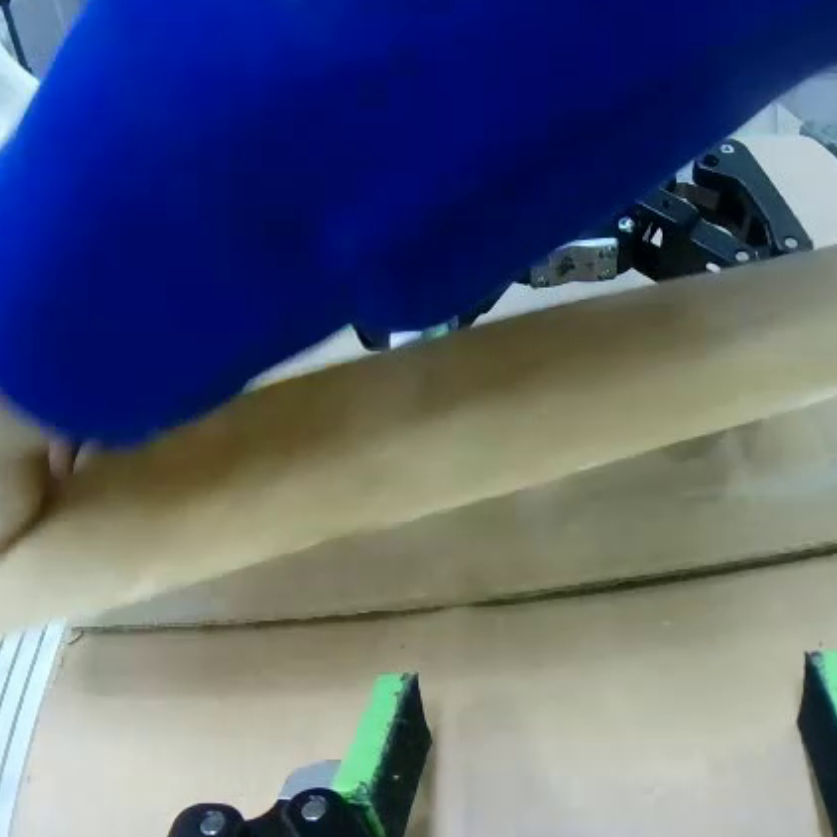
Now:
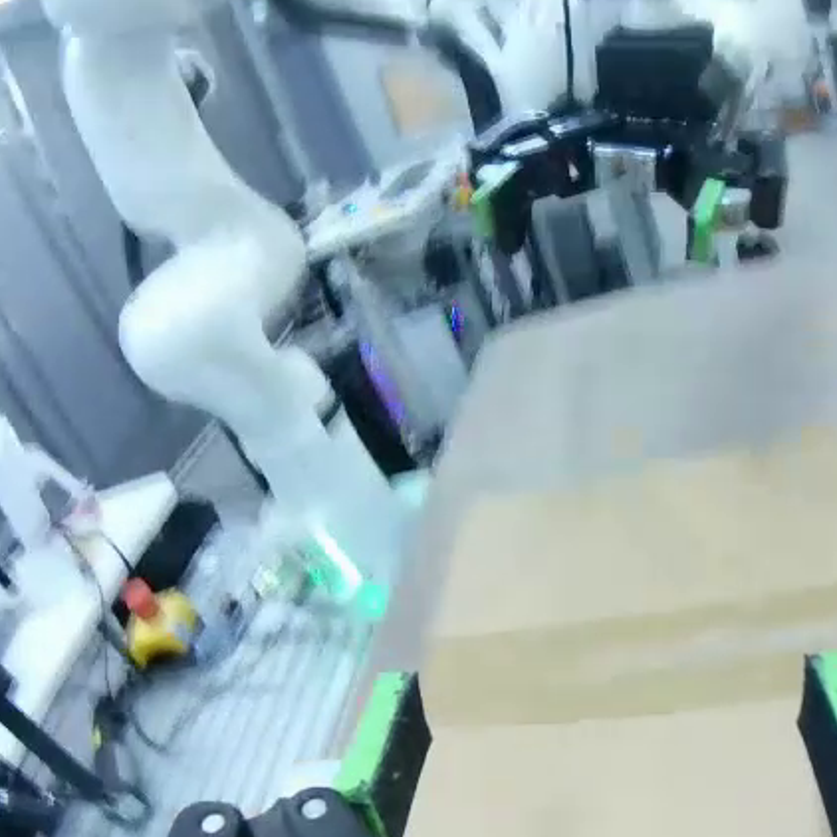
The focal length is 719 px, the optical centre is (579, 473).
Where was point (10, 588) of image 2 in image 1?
out of view
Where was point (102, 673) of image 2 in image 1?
out of view
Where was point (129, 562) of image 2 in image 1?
out of view
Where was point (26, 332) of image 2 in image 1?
out of view
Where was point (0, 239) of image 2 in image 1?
out of view
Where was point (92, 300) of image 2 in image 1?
out of view
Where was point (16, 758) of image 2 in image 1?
out of view
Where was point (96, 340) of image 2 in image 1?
out of view
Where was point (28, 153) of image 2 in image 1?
out of view
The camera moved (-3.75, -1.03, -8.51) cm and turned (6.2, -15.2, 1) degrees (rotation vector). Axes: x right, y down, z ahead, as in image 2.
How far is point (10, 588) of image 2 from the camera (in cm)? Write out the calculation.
Same point in image 1: out of view, so can't triangulate
Depth by eye ≈ 77.2 cm
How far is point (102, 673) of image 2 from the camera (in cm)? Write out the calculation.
Same point in image 1: out of view, so can't triangulate
Depth by eye ≈ 77.5 cm
